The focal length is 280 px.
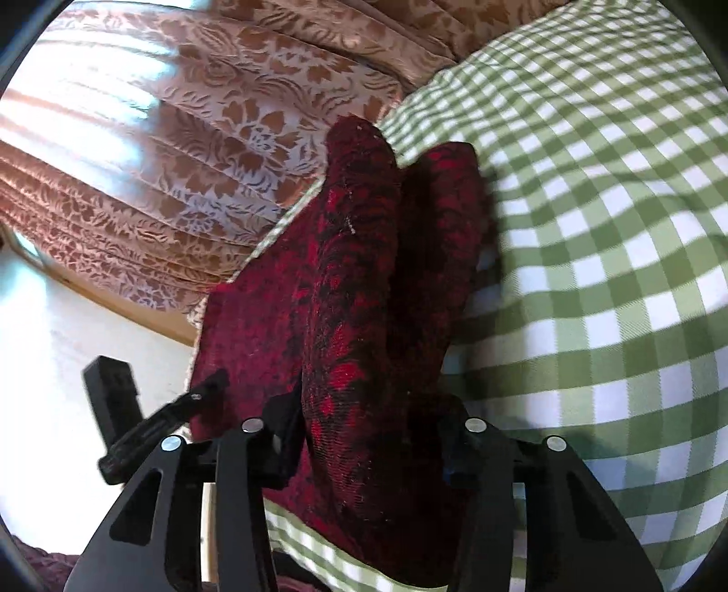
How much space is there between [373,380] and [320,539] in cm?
17.9

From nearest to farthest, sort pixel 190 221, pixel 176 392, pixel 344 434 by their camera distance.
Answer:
pixel 344 434, pixel 190 221, pixel 176 392

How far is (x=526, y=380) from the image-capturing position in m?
0.098

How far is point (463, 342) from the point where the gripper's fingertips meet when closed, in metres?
0.052

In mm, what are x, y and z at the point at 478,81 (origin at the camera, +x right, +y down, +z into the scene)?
(123, -240, 213)

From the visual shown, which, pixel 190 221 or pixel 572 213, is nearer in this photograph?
pixel 572 213

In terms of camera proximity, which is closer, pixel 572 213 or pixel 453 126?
pixel 572 213

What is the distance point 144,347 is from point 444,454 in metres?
2.113

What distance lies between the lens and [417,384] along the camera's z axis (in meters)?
0.107

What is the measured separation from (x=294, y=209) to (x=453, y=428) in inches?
20.35

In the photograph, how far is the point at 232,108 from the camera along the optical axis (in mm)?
357

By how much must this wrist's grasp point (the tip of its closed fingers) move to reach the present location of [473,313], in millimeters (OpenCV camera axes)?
(54, -32, 6)

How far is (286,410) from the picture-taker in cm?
8.6

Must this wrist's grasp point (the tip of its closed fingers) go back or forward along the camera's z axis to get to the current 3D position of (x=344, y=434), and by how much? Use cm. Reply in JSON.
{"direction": "back", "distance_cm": 5.8}

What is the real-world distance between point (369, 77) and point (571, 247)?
407 millimetres

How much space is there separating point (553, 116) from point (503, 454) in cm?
21.7

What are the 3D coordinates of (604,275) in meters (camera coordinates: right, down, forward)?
(0.102, -0.012, 0.086)

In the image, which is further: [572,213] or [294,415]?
[572,213]

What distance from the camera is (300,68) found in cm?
31.0

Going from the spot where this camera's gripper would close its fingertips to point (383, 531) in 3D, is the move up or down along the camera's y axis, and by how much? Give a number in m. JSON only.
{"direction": "down", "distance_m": 0.039}

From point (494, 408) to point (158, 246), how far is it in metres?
0.872

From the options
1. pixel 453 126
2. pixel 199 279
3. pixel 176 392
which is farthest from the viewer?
pixel 176 392

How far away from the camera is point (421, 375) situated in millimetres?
108

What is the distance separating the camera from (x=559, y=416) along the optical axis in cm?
8.1

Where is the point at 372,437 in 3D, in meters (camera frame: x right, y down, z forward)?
(0.002, 0.037, 0.071)

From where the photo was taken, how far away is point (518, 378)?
102 mm

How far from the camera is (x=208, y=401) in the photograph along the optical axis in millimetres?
212
